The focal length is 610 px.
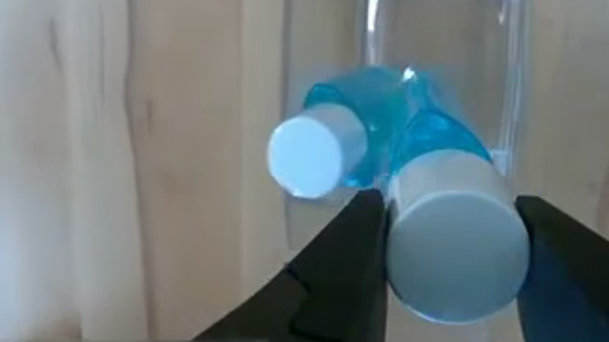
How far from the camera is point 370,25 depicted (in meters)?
0.201

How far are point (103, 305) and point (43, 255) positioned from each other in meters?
0.033

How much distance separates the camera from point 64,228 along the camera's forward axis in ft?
0.871

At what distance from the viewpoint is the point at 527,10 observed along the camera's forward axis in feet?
0.598

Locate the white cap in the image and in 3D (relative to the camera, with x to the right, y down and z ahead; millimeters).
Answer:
(454, 256), at (23, 13, 91)

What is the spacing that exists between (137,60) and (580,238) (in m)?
0.188

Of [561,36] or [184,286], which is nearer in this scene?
[561,36]

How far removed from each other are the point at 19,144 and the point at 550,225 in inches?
9.03

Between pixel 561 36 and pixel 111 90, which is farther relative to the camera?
pixel 111 90

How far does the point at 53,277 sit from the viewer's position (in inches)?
10.86

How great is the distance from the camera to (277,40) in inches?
8.36

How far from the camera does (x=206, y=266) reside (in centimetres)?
24.9

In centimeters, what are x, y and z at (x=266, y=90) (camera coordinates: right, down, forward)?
(-1.3, -2.9, 21.9)

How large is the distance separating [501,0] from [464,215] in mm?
119

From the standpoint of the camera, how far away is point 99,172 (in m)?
0.252

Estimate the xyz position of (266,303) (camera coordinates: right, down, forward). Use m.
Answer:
(-0.004, 0.015, 0.070)

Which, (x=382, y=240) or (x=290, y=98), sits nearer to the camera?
(x=382, y=240)

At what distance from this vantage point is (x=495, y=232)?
9.0cm
